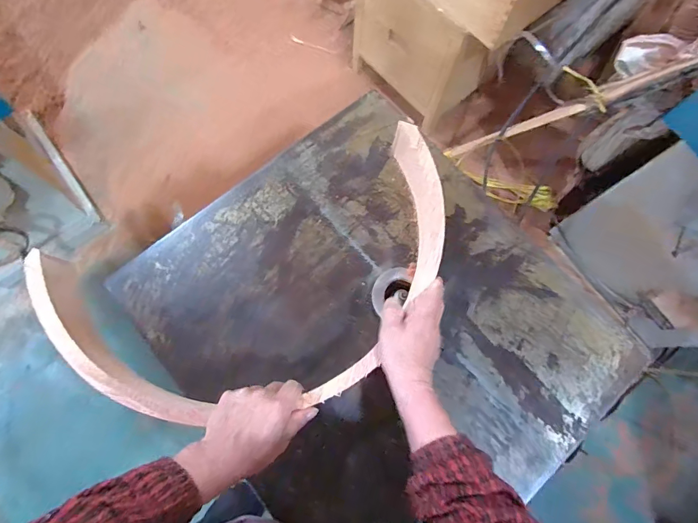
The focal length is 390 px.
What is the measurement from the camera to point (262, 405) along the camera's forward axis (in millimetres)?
456

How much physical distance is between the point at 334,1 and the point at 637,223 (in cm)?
154.4

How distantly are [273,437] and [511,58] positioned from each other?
147.3 centimetres

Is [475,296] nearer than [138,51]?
Yes

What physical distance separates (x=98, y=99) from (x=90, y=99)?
1.21 inches

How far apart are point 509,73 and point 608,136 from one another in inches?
17.02

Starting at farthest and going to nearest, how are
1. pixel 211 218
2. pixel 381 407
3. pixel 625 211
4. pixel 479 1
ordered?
pixel 625 211 > pixel 479 1 > pixel 211 218 > pixel 381 407

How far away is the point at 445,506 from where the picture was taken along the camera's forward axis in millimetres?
374

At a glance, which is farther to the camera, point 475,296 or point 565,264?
point 565,264

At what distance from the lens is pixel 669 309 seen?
1.166 meters

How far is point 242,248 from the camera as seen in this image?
634mm

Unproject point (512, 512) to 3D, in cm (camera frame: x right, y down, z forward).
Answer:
(14.8, 22.8, 35.7)

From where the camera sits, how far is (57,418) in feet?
4.240

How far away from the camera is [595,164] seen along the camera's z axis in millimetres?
1267

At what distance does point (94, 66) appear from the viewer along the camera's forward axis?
1.642 m

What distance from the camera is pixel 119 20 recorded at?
171.8cm

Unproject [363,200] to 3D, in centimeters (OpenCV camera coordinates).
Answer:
(2.5, -10.3, 66.2)

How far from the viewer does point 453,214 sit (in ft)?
2.129

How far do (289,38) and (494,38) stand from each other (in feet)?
3.463

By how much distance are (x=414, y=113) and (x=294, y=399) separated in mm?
1365

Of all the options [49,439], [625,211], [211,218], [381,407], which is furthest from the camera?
[49,439]

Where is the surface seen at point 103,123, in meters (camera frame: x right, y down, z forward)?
(-1.005, -0.564, 1.612)

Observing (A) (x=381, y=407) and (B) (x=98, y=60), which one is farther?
(B) (x=98, y=60)
